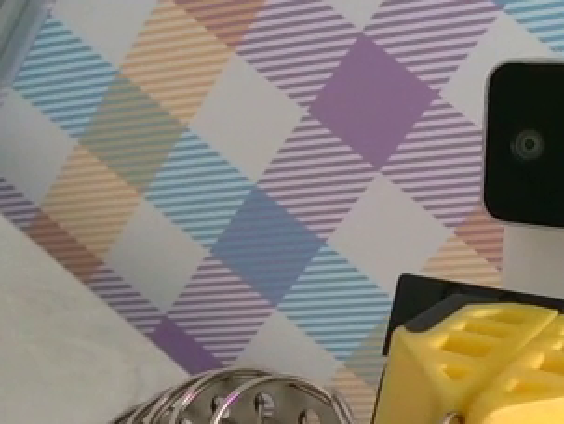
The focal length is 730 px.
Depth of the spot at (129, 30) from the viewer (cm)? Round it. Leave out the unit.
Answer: 75
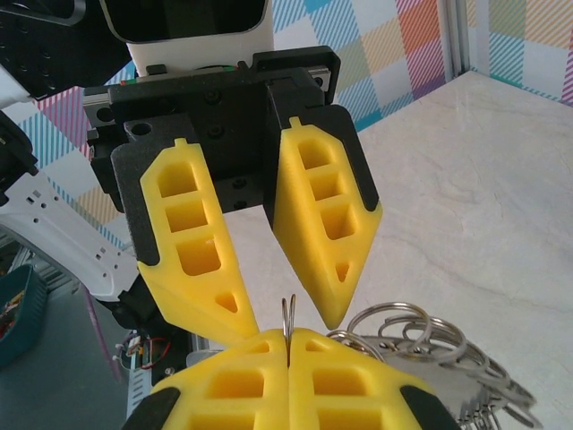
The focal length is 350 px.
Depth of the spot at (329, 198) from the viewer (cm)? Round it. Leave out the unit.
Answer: 11
